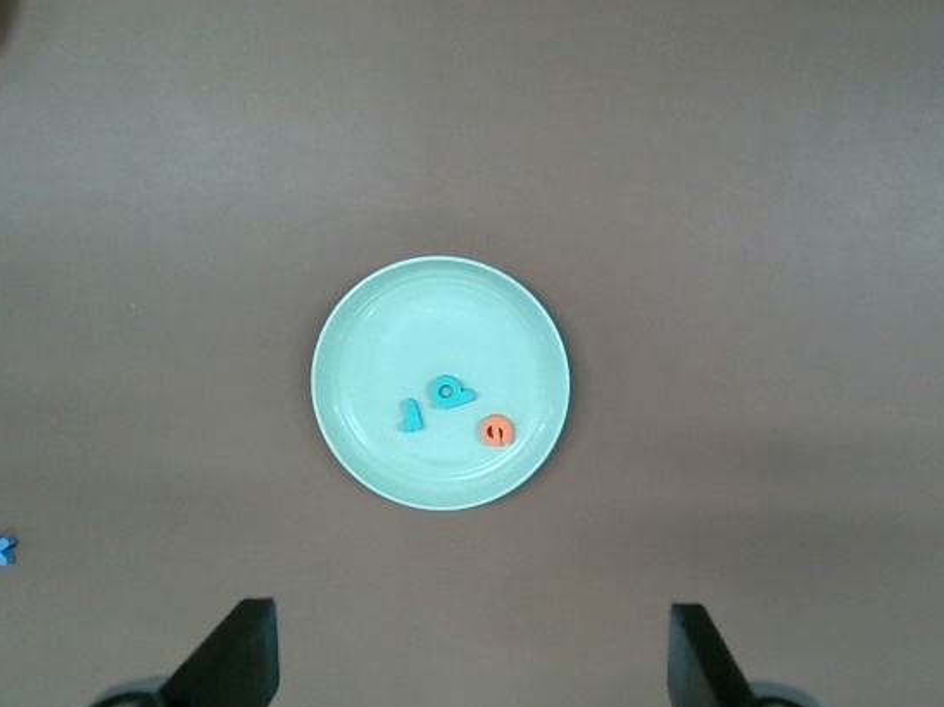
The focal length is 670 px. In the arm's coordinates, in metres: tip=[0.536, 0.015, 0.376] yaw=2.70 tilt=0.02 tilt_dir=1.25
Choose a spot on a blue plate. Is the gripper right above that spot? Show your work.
Blue plate: pixel (428, 319)
Where the gripper would land: (504, 389)
Gap right in the picture ≈ -0.058 m
Gap up in the picture ≈ 0.055 m
Picture right, in the arm's axes = (cos(yaw), sin(yaw)) = (cos(2.70), sin(2.70)) = (-0.904, 0.427)
Picture up, in the arm's axes = (-sin(yaw), cos(yaw)) = (-0.427, -0.904)
Move = gap right × picture right + gap up × picture up = -0.058 × (-0.904, 0.427) + 0.055 × (-0.427, -0.904) = (0.029, -0.074) m
New position = tip + move = (0.536, 0.015) + (0.029, -0.074) = (0.565, -0.059) m
Length of the move = √(0.029² + (-0.074)²) = 0.079 m
Lined up (within 0.02 m)? 0.079 ≥ 0.02, so no
